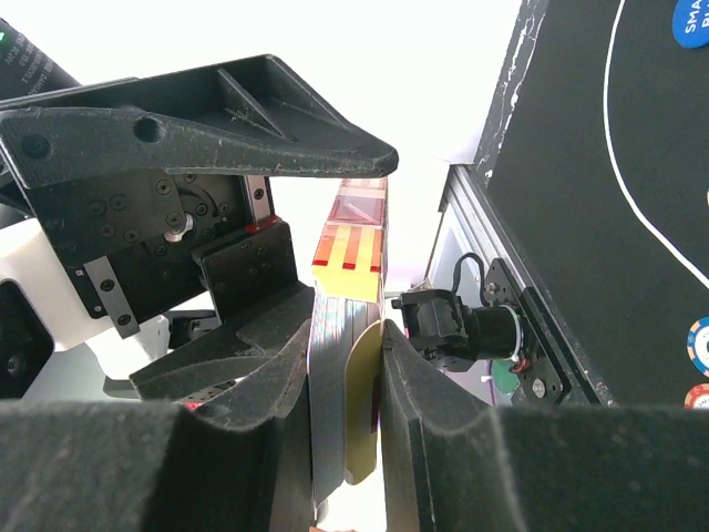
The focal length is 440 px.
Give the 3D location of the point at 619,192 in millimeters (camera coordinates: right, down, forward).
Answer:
(218, -64, 354)

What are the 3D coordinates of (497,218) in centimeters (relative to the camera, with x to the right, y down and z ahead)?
(18.8, -6.8, 57.0)

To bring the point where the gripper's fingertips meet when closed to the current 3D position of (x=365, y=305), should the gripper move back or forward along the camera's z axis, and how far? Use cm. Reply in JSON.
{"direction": "back", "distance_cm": 3.5}

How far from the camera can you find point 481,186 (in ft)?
2.028

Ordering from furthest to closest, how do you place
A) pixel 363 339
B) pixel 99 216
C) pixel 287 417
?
pixel 99 216 > pixel 363 339 > pixel 287 417

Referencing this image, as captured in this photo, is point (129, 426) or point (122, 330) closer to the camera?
point (129, 426)

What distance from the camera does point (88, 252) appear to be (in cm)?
16.8

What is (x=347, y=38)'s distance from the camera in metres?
0.556

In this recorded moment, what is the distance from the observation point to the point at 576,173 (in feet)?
1.336

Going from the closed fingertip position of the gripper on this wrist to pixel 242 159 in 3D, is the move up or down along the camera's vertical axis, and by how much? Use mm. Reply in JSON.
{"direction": "up", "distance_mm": 56}

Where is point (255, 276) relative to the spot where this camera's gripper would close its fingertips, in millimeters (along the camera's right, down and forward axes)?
(-51, -17, 78)

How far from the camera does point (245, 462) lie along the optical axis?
0.163ft

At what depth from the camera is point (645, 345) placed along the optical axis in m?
0.331

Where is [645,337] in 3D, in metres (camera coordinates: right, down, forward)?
(0.223, 0.052, 0.331)

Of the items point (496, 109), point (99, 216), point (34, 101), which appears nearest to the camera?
point (34, 101)

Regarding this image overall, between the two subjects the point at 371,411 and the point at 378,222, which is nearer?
the point at 371,411

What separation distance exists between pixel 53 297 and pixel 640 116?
0.400m

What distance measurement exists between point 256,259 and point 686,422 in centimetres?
20.5

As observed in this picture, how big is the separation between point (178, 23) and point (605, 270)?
548 mm

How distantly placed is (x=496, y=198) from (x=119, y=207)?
0.495 m

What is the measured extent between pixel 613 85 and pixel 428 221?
44.5 centimetres

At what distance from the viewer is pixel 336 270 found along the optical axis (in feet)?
0.406

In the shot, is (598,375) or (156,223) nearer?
(156,223)

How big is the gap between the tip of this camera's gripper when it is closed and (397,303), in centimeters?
33.6

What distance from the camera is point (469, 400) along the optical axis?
0.261 feet

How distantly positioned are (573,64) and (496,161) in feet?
0.559

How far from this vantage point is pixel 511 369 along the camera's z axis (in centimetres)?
52.1
